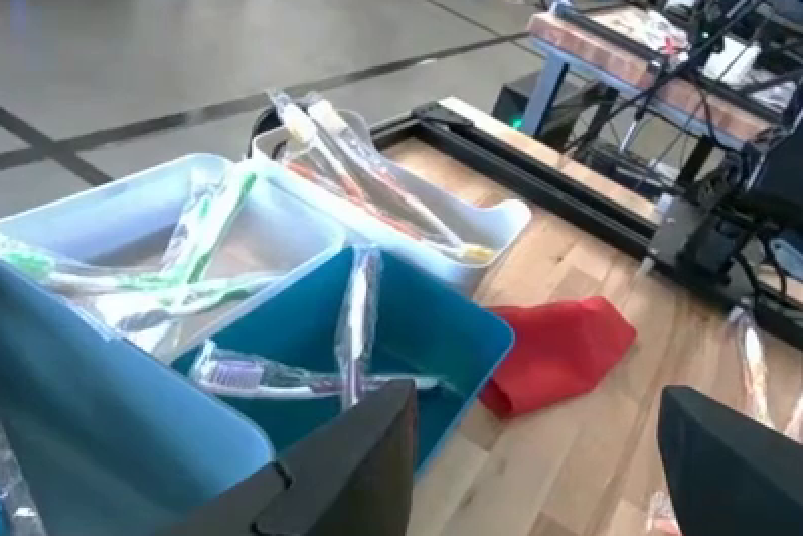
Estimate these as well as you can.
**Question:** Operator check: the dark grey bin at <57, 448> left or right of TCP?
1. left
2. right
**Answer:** 1.

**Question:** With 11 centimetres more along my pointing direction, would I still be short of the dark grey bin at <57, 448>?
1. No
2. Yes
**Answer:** 2.

